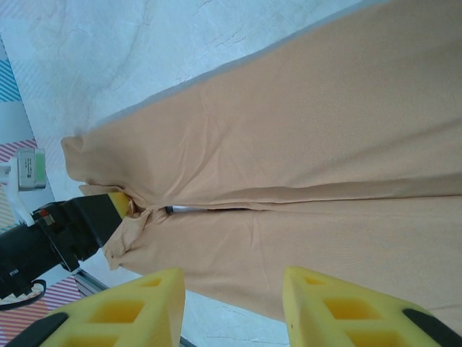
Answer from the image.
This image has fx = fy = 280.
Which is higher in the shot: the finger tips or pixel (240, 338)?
The finger tips.
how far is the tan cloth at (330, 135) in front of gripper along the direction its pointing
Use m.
0.103 m.
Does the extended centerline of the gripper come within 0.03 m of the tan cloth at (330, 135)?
No.
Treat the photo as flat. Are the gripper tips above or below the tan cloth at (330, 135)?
Below.
